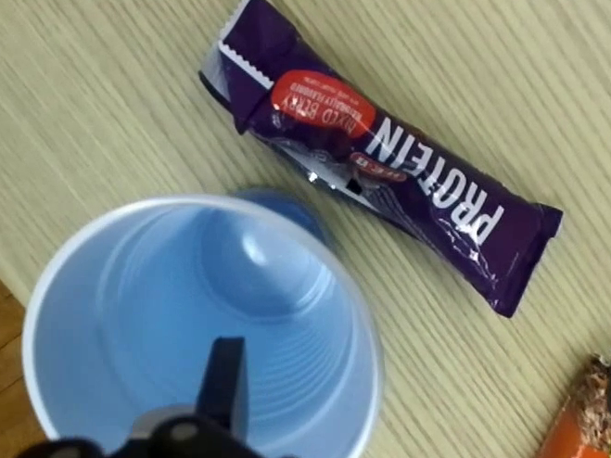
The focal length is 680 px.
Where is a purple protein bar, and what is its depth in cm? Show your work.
Pixel: (388, 162)
Endpoints: (217, 39), (536, 267)
Size in the image = √((536 − 217)² + (267 − 39)²) = 392 px
True size ≈ 14.1 cm
Distance from the camera = focal length × true size ÷ size in the image = 680 × 14.1 ÷ 392 = 24.5 cm
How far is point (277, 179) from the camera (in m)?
0.28
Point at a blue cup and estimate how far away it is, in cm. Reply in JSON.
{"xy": [296, 329], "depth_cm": 28.1}
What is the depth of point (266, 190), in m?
0.28
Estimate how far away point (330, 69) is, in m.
0.24
